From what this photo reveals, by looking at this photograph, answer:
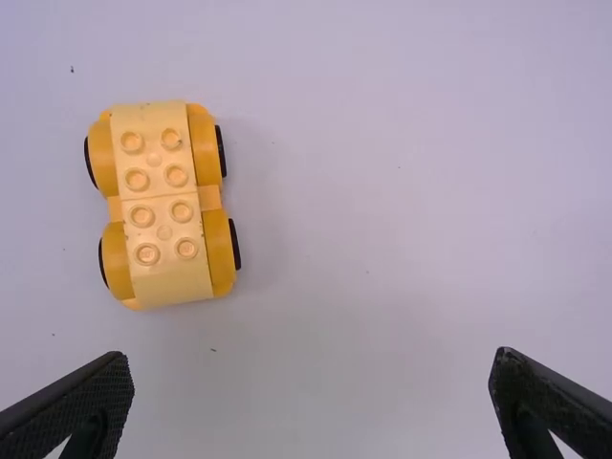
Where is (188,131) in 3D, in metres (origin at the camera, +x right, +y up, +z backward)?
(-0.051, 0.044, -0.162)

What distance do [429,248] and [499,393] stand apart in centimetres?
14.3

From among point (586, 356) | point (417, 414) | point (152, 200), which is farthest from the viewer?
point (586, 356)

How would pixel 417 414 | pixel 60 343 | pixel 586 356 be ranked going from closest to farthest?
pixel 60 343, pixel 417 414, pixel 586 356

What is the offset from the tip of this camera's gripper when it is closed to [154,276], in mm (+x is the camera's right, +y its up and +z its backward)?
(-65, 17, -64)

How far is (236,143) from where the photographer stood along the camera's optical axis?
0.21 m

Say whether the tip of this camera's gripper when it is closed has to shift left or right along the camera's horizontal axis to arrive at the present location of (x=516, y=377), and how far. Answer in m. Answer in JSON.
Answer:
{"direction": "right", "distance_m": 0.046}

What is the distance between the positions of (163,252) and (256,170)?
73mm

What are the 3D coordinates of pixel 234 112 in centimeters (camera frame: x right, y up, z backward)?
(-4.0, 6.7, -20.7)

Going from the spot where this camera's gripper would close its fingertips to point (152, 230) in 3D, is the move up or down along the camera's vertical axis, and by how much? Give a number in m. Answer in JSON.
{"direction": "up", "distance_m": 0.036}

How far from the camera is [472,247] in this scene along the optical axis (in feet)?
0.77

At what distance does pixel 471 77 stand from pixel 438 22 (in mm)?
42

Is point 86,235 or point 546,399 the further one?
point 86,235

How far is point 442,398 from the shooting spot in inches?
8.76

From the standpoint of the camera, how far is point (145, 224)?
0.15 m

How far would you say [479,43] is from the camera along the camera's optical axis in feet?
0.81

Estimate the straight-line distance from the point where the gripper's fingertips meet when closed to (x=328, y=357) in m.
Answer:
0.12

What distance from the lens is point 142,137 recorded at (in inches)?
6.17

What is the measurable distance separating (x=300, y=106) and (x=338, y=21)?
61 millimetres

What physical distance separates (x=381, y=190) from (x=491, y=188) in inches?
3.06

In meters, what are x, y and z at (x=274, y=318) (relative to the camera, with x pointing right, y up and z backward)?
(-0.018, -0.046, -0.204)

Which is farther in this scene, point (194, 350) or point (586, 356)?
point (586, 356)

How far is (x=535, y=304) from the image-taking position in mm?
242

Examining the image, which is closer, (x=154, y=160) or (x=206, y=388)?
(x=154, y=160)

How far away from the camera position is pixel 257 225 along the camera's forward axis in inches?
8.09

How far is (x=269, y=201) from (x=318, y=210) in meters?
0.03

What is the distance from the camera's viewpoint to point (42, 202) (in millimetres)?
183
